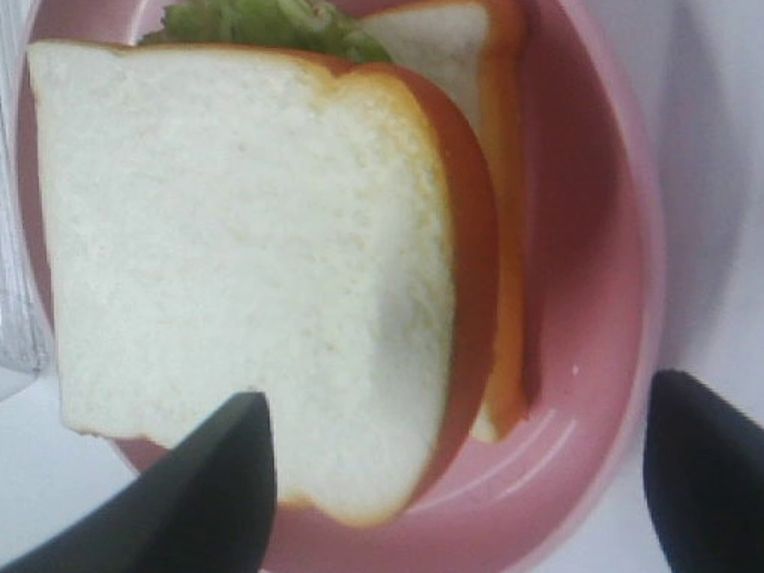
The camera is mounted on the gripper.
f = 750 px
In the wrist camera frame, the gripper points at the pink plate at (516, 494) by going down.
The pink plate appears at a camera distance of 8in.
